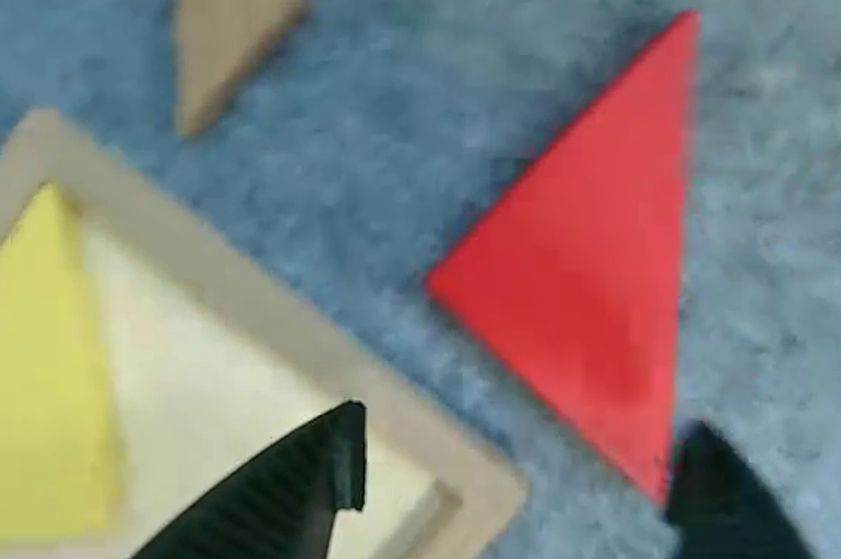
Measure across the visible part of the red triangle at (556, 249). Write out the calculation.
True size ≈ 4.4 cm
Edges: (458, 243), (681, 258)
Size in pixels = √((681 - 458)² + (258 - 243)²) = 224 px
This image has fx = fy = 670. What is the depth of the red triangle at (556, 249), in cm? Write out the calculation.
Depth = focal length · true size / size in pixels = 670 · 4.4 / 224 = 13.2 cm
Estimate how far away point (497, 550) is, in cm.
14.8
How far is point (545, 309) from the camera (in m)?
0.132
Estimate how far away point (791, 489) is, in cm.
14.2
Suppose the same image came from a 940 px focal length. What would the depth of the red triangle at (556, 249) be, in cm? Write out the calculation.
Depth = focal length · true size / size in pixels = 940 · 4.4 / 224 = 18.5 cm
